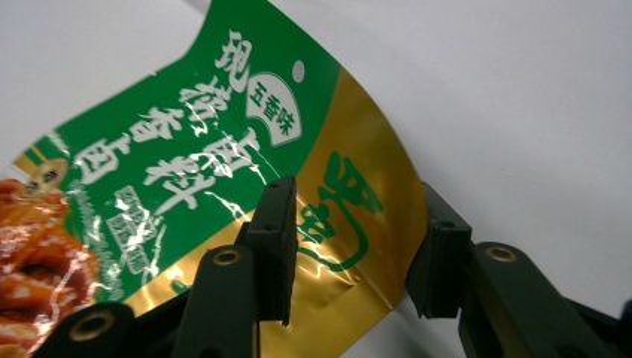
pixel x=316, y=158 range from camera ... 0.128 metres
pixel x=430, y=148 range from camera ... 0.137 metres
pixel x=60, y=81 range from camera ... 0.211 metres
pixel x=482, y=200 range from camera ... 0.123 metres
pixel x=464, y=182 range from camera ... 0.127 metres
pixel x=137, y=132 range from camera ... 0.149 metres
